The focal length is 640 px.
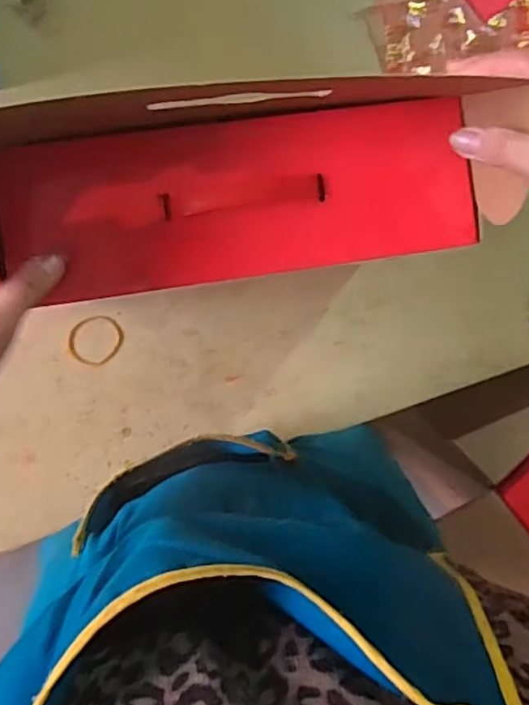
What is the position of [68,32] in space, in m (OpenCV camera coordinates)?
(-0.216, -0.353, 0.659)

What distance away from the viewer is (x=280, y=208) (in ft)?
1.445

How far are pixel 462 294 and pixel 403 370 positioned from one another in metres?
0.116

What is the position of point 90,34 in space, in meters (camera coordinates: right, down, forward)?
(-0.192, -0.352, 0.661)

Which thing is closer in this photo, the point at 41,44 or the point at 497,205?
the point at 497,205

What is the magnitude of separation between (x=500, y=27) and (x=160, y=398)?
0.586m

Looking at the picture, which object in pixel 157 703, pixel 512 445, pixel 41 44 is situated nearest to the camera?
pixel 157 703

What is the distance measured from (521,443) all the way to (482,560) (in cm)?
17.0

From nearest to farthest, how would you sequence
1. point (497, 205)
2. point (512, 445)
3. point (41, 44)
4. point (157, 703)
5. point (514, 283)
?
point (157, 703) → point (497, 205) → point (41, 44) → point (514, 283) → point (512, 445)

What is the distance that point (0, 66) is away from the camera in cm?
65.7

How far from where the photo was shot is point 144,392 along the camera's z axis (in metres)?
0.716

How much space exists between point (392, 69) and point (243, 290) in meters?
0.313

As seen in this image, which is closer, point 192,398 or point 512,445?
point 192,398

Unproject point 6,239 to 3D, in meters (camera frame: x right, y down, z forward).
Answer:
(-0.173, -0.077, 0.418)

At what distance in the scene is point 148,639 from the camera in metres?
0.276

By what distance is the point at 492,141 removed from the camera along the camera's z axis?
0.366 m

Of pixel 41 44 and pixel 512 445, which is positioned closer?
pixel 41 44

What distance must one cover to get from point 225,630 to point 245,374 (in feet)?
1.480

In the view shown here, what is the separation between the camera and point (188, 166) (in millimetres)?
422

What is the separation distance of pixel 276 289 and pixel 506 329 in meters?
0.282

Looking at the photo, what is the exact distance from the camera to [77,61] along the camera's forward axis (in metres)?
0.665

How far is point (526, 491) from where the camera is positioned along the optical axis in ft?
3.021

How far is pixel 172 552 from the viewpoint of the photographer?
0.915 feet
